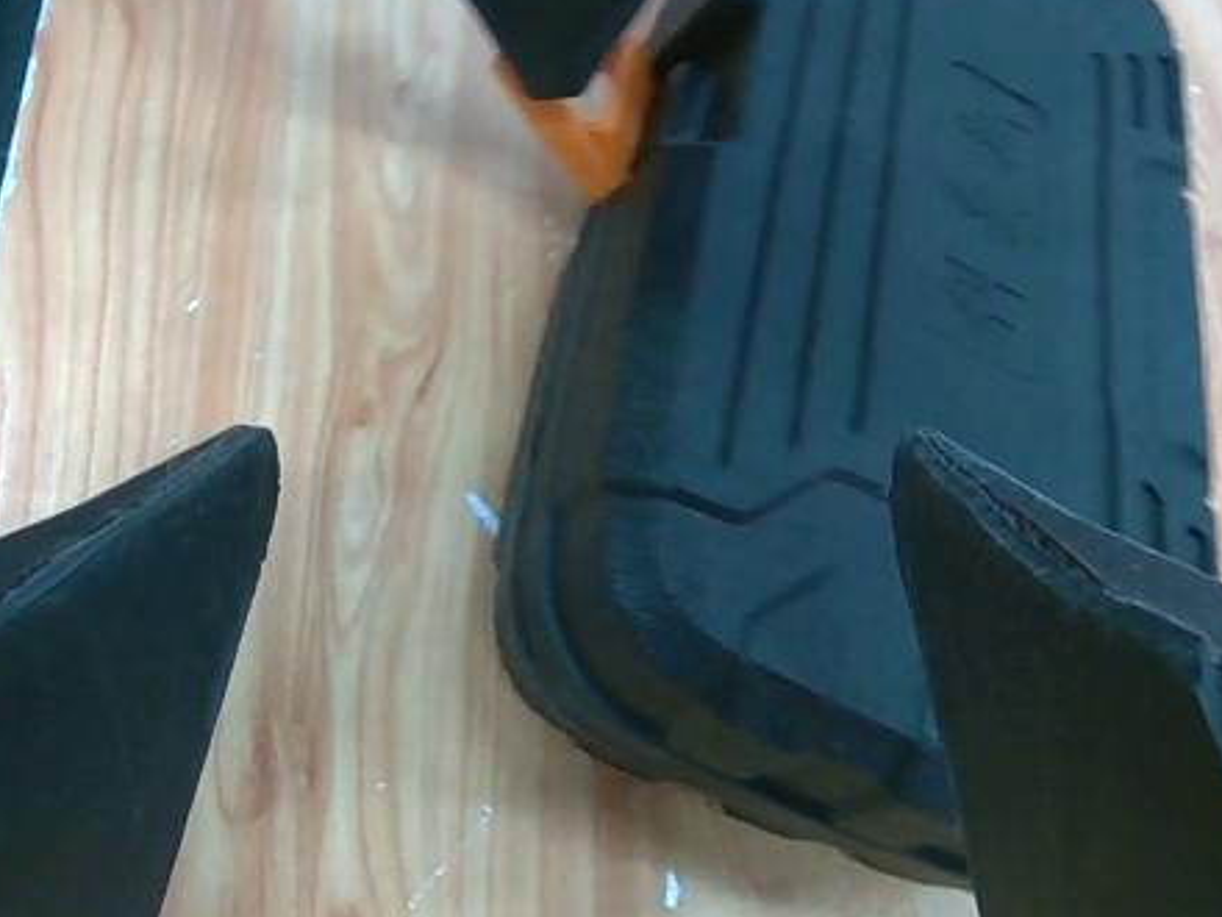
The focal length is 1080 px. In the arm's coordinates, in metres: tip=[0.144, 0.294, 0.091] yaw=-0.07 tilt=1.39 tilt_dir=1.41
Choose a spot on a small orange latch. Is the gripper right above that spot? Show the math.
Small orange latch: at (592, 151)
Where the gripper would land: (411, 590)
Gap right in the picture ≈ 0.016 m
Gap up in the picture ≈ 0.080 m
Picture right, in the arm's axes = (cos(yaw), sin(yaw)) = (cos(-0.07), sin(-0.07)) = (0.998, -0.070)
Picture up, in the arm's axes = (-sin(yaw), cos(yaw)) = (0.070, 0.998)
Move = gap right · picture right + gap up · picture up = 0.016 · (0.998, -0.070) + 0.080 · (0.070, 0.998) = (0.022, 0.079) m
Goal = tip + move = (0.144, 0.294) + (0.022, 0.079) = (0.166, 0.373) m
Distance to move = √(0.022² + 0.079²) = 0.082 m
Lined up (within 0.02 m)? 0.082 ≥ 0.02, so no
